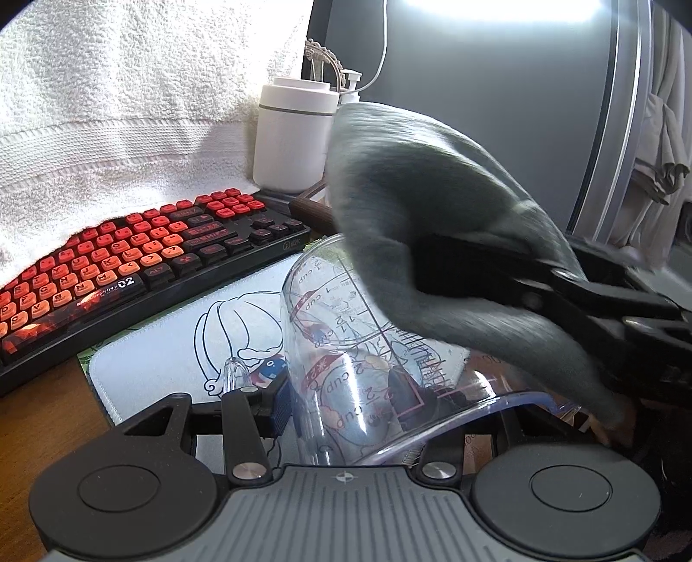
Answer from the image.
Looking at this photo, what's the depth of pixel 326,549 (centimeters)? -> Around 4.1cm.
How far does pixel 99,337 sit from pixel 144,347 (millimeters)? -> Looks like 38mm.
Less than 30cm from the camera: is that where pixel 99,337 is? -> Yes
